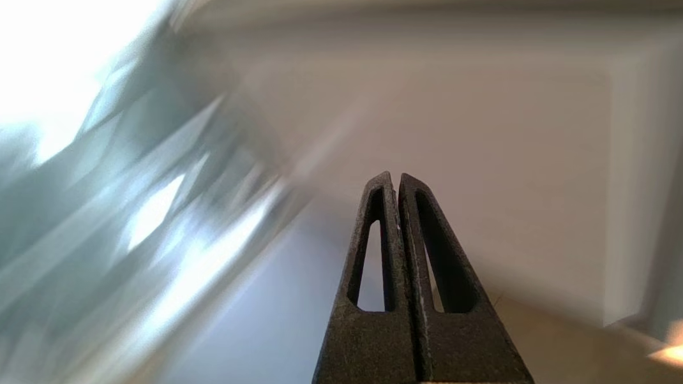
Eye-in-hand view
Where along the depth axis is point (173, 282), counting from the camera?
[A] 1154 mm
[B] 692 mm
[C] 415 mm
B
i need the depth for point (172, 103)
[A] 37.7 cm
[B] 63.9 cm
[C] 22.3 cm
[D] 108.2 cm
B
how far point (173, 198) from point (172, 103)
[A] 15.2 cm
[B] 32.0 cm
A
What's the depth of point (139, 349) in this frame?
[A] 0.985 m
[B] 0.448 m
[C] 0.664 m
C
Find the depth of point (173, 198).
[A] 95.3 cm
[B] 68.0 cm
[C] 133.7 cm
B
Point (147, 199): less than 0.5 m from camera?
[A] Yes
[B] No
B
